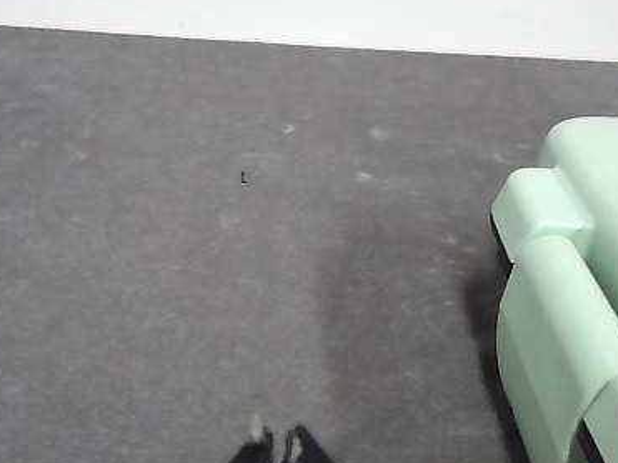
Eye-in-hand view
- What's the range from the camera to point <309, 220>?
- Roughly 42.3 centimeters from the viewpoint.
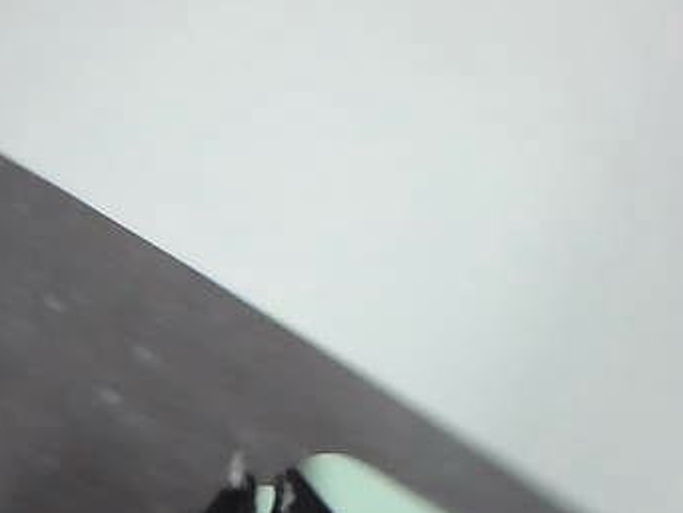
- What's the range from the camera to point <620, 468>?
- Roughly 89.1 centimeters from the viewpoint.
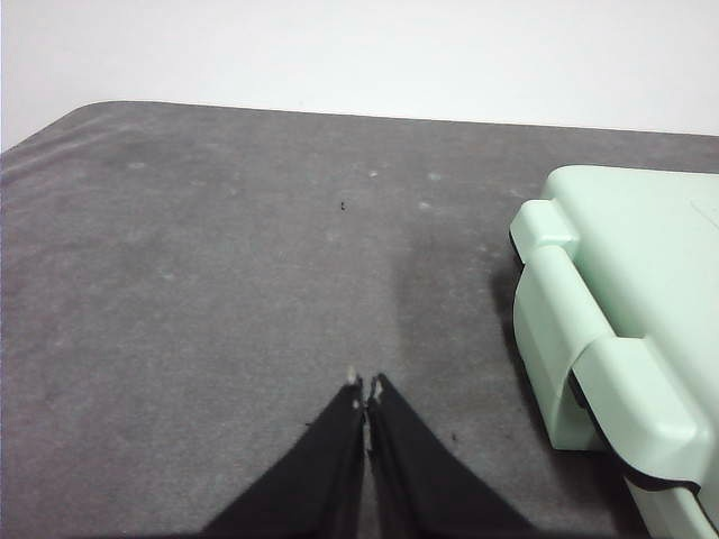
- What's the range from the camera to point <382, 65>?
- Roughly 65.9 centimeters from the viewpoint.
